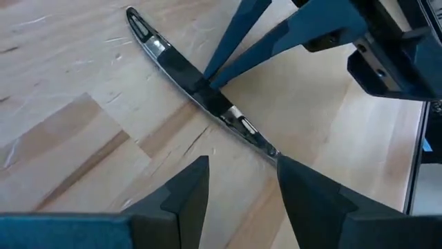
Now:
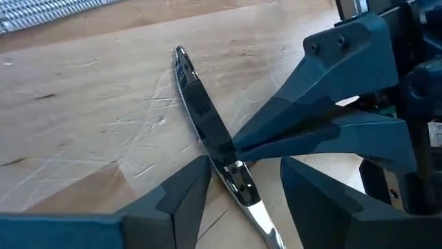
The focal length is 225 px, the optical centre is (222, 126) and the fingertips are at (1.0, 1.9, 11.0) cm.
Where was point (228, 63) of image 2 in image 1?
[171, 0]
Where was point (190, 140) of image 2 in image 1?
[151, 70]
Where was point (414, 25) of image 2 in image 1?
out of view
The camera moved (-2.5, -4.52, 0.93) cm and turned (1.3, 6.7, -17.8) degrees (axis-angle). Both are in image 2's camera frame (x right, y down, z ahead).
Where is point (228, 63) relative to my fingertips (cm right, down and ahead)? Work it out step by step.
Match in image 1: (171, 0)
Lens distortion: small
With the camera's turn undone = (171, 0) rotated by (-1.3, -6.7, 17.8) degrees = (185, -10)
Shift in y = -10 − 63 = -73 px
Pixels from centre = -10 − 126 = -136 px
Depth = (focal length × move down − pixels from centre × move ahead) / shift = (225 × (-4.52) − (-136) × 0.93) / (-73) = (-1017 − (-126.48)) / (-73) = -890.52 / (-73) = 12.2 cm
Right of the camera = (x − centre x) × depth / focal length = (228 − 222) × 12.2 / 225 = 0.3 cm
Down from the camera = (y − centre y) × depth / focal length = (63 − 126) × 12.2 / 225 = -3.4 cm
Offset = (right, down, depth) − fingertips = (0.3, -3.4, 12.2) − (1.0, 1.9, 11.0) = (-0.7, -5.3, 1.2) cm
Between the fingers? no
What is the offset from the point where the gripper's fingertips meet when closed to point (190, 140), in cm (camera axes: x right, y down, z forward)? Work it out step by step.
Match in image 1: (151, 70)
Lens distortion: small
With the camera's turn undone = (151, 70) rotated by (-1.3, -6.7, 17.8) degrees = (143, 49)
Shift in y = 49 − 140 = -91 px
Pixels from centre = 49 − 126 = -77 px
Depth = (focal length × move down − pixels from centre × move ahead) / shift = (225 × (-4.52) − (-77) × 0.93) / (-91) = (-1017 − (-71.61)) / (-91) = -945.39 / (-91) = 10.4 cm
Right of the camera = (x − centre x) × depth / focal length = (190 − 222) × 10.4 / 225 = -1.5 cm
Down from the camera = (y − centre y) × depth / focal length = (140 − 126) × 10.4 / 225 = 0.6 cm
Offset = (right, down, depth) − fingertips = (-1.5, 0.6, 10.4) − (1.0, 1.9, 11.0) = (-2.5, -1.3, -0.6) cm
Between the fingers? maybe
